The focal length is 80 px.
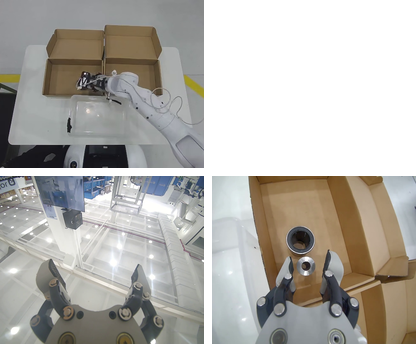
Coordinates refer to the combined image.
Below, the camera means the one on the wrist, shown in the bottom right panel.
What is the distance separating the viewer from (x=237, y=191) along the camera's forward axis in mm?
187

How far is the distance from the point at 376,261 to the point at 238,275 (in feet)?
1.085

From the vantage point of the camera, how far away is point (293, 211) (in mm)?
205

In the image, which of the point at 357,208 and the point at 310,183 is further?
the point at 310,183

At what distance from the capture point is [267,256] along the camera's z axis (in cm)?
14.8

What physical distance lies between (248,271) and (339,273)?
0.684ft

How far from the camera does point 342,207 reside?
0.200m

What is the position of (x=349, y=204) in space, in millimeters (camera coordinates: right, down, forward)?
(93, -126, 178)

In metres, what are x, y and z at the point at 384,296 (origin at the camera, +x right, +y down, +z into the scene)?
(0.169, 0.095, 0.161)

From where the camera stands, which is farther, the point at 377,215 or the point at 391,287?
the point at 377,215

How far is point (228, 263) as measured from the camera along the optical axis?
174 mm

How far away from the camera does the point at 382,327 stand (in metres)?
0.170

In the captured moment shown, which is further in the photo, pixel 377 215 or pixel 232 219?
pixel 377 215

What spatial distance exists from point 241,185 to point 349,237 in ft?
1.105

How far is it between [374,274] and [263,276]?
260 millimetres

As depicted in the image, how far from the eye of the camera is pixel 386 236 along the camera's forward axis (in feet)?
0.888

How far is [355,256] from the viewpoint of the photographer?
200mm
